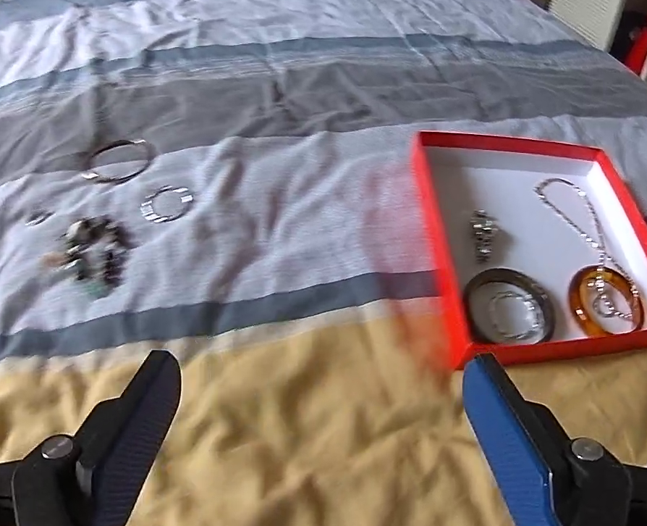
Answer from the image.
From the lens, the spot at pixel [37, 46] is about 23.4 in away.
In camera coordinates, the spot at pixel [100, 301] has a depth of 11.4 in.
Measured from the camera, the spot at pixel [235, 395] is 10.0 in away.
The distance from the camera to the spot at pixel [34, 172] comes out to 14.8 in.
